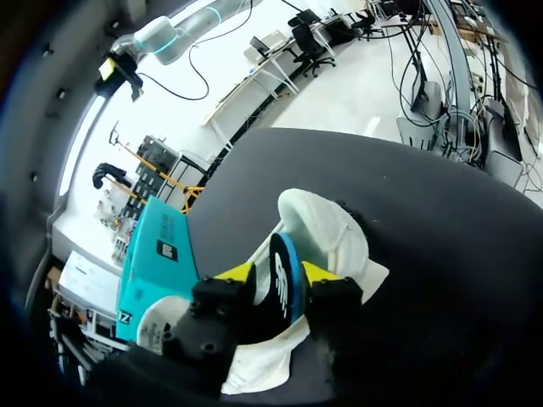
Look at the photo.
is the camera less than 0.08 m away from the surface at (388, 170)
[a] Yes [b] No
[b] No
is the camera less than 1 m away from the surface at (209, 91)
[a] No [b] Yes
[a] No
is the camera less than 0.18 m away from the surface at (276, 216)
[a] No [b] Yes
[a] No
is the camera less than 2 m away from the surface at (270, 114)
[a] Yes [b] No
[b] No
is the camera less than 5.1 m away from the surface at (284, 107)
[a] Yes [b] No
[a] Yes
